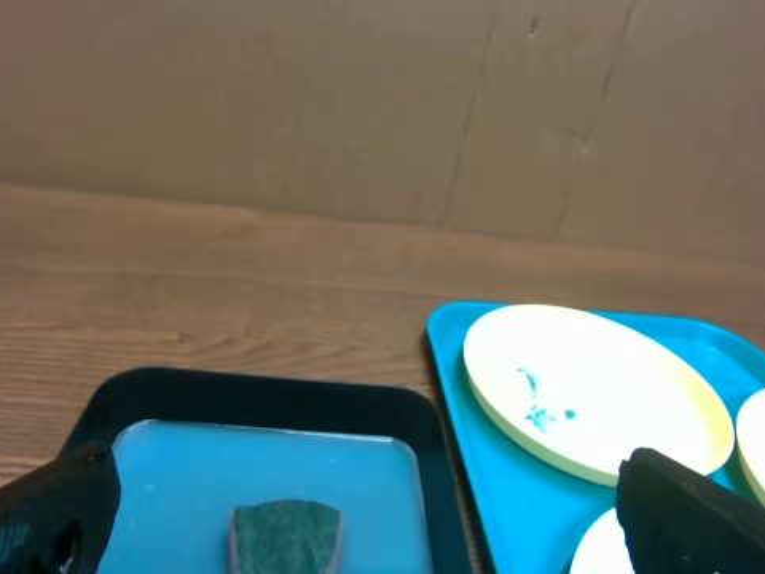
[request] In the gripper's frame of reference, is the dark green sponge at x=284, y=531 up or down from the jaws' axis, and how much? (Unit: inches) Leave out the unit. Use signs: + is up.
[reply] -5.1
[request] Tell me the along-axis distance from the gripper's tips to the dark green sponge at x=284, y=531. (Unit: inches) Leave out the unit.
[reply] 3.5
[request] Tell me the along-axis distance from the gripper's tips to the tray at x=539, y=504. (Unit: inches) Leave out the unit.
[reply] 5.5
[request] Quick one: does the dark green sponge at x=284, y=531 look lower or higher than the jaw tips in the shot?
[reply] lower
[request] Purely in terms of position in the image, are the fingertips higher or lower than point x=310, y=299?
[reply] lower
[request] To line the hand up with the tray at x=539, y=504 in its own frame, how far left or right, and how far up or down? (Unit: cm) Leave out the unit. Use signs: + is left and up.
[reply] -9.8, -16.9
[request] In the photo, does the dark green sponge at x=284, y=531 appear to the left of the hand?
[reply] yes
